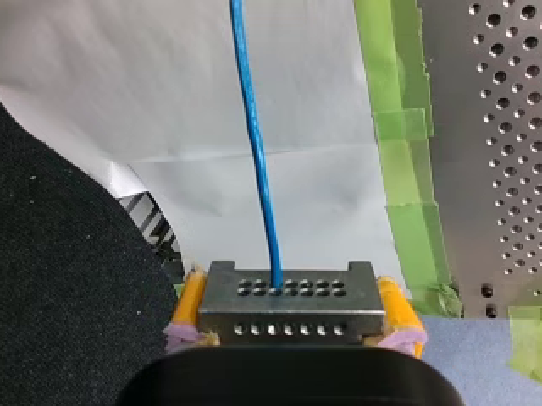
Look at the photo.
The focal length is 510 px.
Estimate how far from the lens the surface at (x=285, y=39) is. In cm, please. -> 37.9
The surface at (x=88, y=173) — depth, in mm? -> 550
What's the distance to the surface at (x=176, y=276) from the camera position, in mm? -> 628
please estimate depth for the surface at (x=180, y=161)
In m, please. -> 0.514
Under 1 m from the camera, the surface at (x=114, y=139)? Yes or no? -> yes
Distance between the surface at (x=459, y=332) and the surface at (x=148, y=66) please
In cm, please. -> 48.6
